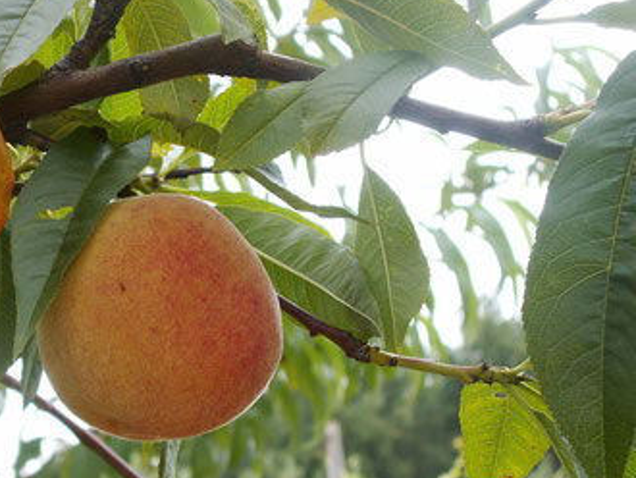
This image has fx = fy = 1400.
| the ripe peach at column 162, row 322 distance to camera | 36.4 cm |
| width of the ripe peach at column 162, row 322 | 6.5 cm |
